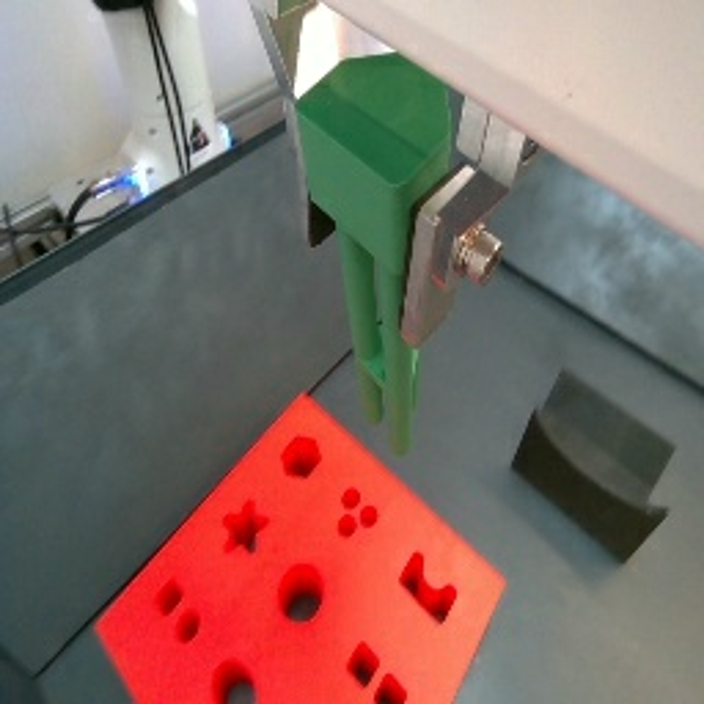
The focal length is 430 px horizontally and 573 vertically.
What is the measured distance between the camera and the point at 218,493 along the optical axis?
387mm

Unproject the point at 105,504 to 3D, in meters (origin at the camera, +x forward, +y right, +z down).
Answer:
(0.384, -0.214, 0.101)

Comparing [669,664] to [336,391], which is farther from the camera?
[336,391]

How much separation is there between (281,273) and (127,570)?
270mm

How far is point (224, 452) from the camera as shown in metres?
0.445

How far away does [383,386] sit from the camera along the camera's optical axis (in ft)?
0.625

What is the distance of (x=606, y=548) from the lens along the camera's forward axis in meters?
0.411

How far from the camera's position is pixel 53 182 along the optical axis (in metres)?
0.747

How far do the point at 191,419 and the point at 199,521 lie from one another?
8.6 cm

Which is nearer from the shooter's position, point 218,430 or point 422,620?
point 422,620

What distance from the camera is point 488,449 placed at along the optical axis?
0.470 meters

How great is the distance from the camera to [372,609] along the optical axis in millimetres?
336

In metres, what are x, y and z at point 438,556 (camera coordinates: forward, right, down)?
(0.357, 0.079, 0.126)

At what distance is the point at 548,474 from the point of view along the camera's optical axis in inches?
16.61

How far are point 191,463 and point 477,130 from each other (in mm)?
388

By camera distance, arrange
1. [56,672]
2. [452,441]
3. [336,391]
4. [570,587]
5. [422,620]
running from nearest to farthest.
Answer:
[422,620], [56,672], [570,587], [452,441], [336,391]

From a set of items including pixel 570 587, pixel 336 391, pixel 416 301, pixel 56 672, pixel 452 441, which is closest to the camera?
pixel 416 301

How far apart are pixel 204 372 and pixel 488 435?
310mm

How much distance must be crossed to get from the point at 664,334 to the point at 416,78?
1.803ft

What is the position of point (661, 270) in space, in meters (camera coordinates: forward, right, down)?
(0.532, 0.396, -0.079)

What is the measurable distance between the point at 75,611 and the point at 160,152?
1.402 ft

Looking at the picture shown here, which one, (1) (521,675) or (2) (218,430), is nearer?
(1) (521,675)

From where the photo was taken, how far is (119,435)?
392 mm
